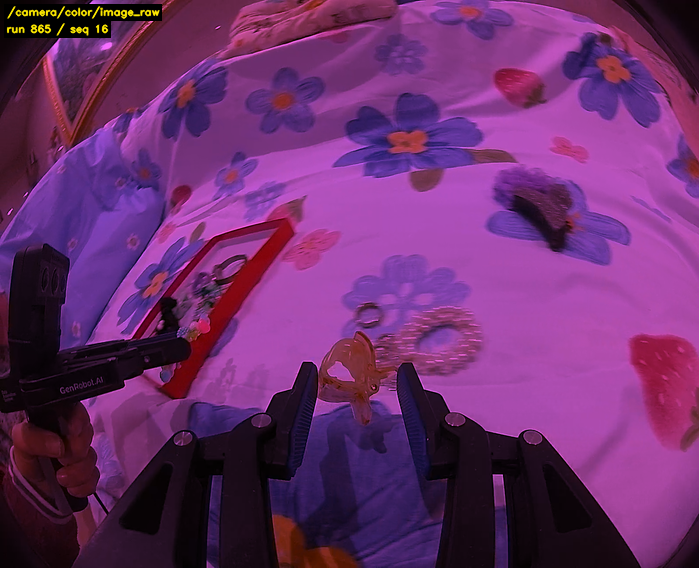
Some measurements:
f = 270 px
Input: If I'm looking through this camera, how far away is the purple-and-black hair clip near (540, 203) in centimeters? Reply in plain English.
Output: Approximately 21.4 cm.
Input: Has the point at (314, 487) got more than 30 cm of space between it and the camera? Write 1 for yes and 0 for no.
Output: 0
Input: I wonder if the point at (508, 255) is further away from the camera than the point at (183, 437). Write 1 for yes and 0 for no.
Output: 1
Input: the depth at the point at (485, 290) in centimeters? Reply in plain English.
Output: Looks like 20.4 cm.
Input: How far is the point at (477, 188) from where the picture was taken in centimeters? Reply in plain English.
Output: Looks like 30.7 cm.
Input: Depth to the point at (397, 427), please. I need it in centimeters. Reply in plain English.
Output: Close to 14.1 cm.
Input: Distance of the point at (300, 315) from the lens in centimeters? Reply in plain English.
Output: That's 25.8 cm.
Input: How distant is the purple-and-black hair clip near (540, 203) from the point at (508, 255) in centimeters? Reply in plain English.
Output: About 7.3 cm apart.
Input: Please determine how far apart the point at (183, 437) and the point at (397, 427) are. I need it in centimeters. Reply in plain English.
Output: It's about 11.4 cm.
